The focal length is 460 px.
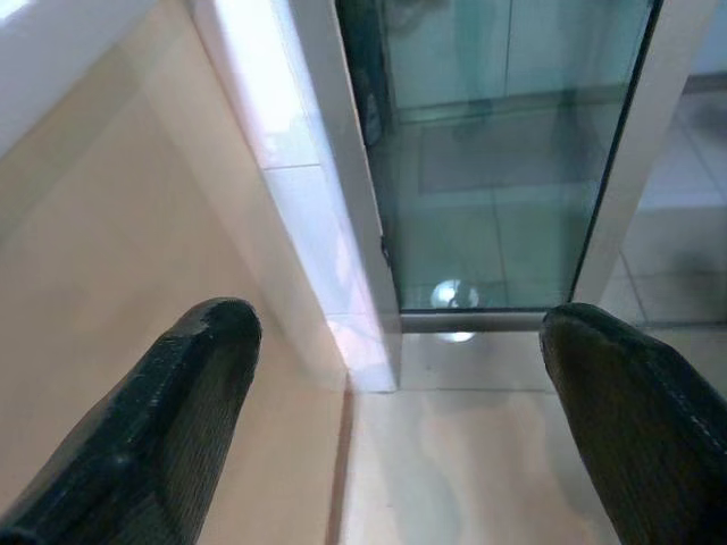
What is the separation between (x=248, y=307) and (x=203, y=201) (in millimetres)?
306

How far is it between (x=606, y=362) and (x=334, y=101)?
1.555ft

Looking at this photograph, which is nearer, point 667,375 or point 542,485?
point 667,375

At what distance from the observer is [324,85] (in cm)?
47.0

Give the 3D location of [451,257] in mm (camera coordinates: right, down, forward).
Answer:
(167, -30, 911)

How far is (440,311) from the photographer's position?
39.73 inches

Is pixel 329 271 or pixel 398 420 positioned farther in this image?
pixel 398 420

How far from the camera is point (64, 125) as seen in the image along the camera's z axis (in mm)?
231

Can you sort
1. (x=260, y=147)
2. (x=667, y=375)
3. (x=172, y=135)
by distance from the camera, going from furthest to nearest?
(x=260, y=147)
(x=172, y=135)
(x=667, y=375)

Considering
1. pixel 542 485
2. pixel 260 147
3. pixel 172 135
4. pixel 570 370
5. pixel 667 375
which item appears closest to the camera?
pixel 667 375

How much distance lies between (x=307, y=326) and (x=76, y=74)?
0.455 m

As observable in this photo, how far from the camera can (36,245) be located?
0.218 metres

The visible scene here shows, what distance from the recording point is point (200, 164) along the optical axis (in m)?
0.376

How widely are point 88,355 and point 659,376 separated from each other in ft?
0.869

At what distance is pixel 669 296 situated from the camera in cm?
95.6

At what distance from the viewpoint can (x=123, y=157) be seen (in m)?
0.279

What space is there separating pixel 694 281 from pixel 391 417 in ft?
2.307

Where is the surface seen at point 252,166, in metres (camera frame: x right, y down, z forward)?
(-0.116, -0.108, 0.469)

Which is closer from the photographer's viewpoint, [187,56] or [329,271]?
[187,56]

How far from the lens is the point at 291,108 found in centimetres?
45.8

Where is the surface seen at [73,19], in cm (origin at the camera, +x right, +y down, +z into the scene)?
(-14.8, -12.8, 23.1)

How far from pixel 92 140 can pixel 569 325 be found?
263 millimetres

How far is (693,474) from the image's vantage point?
6.0cm
